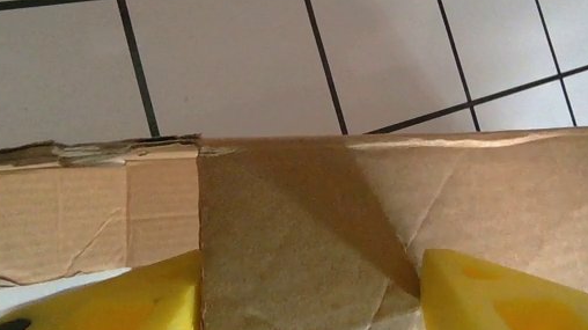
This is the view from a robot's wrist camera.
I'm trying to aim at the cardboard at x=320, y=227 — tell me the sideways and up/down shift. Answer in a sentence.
It needs 0.0 cm left and 1.5 cm up.
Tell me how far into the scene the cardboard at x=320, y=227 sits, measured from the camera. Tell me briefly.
8.3 cm or so.
